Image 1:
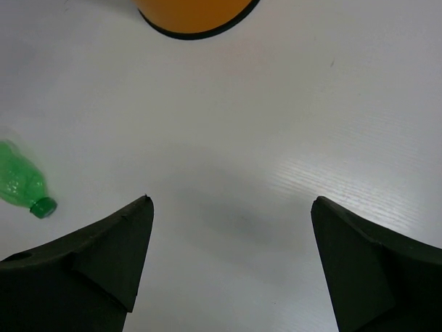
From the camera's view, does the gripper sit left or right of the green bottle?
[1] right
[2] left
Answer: [1] right
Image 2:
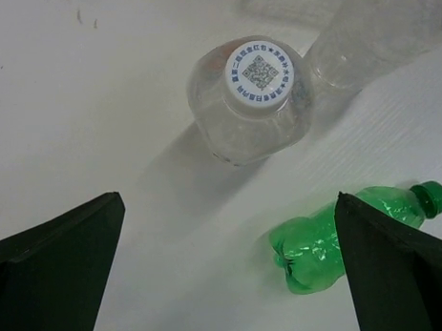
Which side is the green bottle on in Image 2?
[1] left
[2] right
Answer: [2] right
